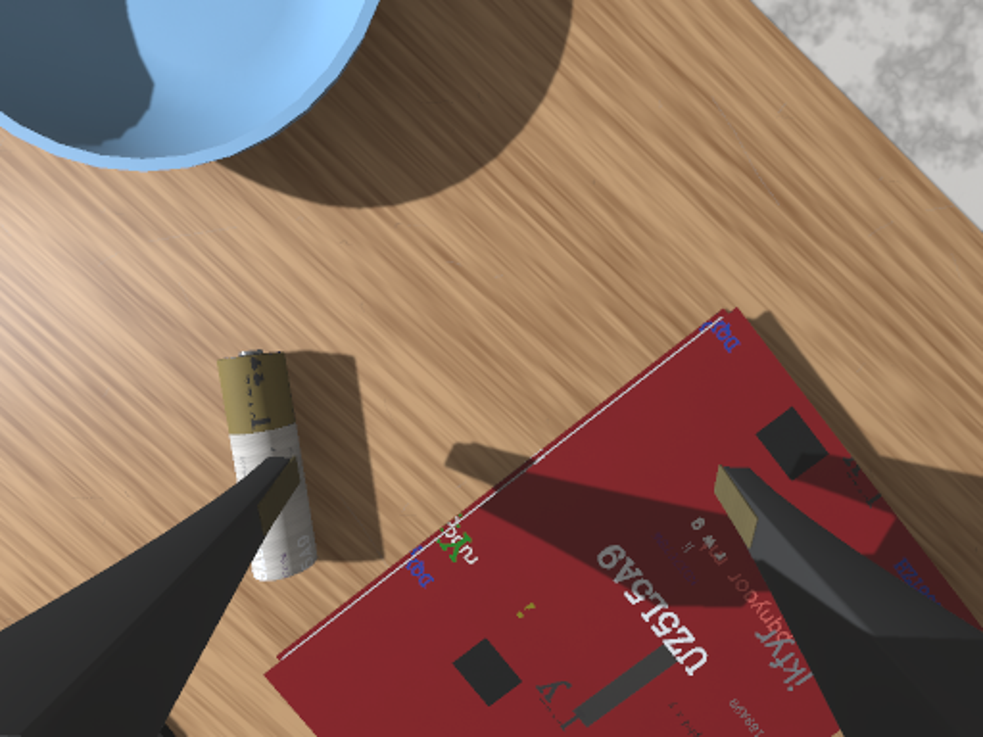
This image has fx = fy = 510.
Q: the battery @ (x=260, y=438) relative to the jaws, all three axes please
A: 69 mm to the left; 1 mm up; 13 mm forward.
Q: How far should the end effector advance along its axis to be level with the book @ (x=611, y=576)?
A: Roughly 9 mm.
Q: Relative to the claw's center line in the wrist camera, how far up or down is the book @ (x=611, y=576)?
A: 42 mm down.
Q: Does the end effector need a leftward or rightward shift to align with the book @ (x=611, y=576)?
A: Right.
